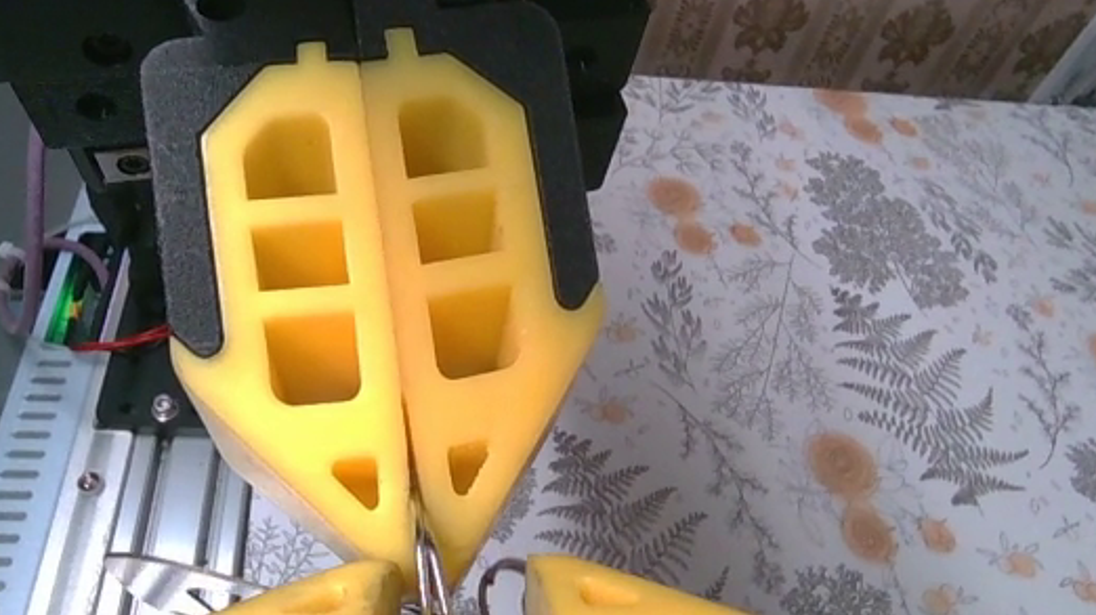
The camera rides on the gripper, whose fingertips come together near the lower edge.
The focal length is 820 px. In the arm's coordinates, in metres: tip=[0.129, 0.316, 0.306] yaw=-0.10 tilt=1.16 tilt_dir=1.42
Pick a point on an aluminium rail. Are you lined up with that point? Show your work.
Aluminium rail: at (87, 475)
Going straight down, the gripper lands at: (459, 595)
Offset right in the image ≈ -0.142 m
Offset up in the image ≈ 0.160 m
Image right, in the arm's axes = (cos(yaw), sin(yaw)) = (cos(-0.10), sin(-0.10)) = (0.995, -0.100)
Image up, in the arm's axes = (-sin(yaw), cos(yaw)) = (0.100, 0.995)
Move = offset right × image right + offset up × image up = -0.142 × (0.995, -0.100) + 0.160 × (0.100, 0.995) = (-0.125, 0.173) m
Goal = tip + move = (0.129, 0.316) + (-0.125, 0.173) = (0.004, 0.489) m
Distance to move = √((-0.125)² + 0.173²) = 0.213 m
Lined up (within 0.02 m)? 0.213 ≥ 0.02, so no
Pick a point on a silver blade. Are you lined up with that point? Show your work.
Silver blade: at (169, 578)
Going straight down, the gripper lands at: (459, 595)
Offset right in the image ≈ -0.094 m
Offset up in the image ≈ 0.113 m
Image right, in the arm's axes = (cos(yaw), sin(yaw)) = (cos(-0.10), sin(-0.10)) = (0.995, -0.100)
Image up, in the arm's axes = (-sin(yaw), cos(yaw)) = (0.100, 0.995)
Move = offset right × image right + offset up × image up = -0.094 × (0.995, -0.100) + 0.113 × (0.100, 0.995) = (-0.082, 0.122) m
Goal = tip + move = (0.129, 0.316) + (-0.082, 0.122) = (0.047, 0.438) m
Distance to move = √((-0.082)² + 0.122²) = 0.147 m
Lined up (within 0.02 m)? 0.147 ≥ 0.02, so no
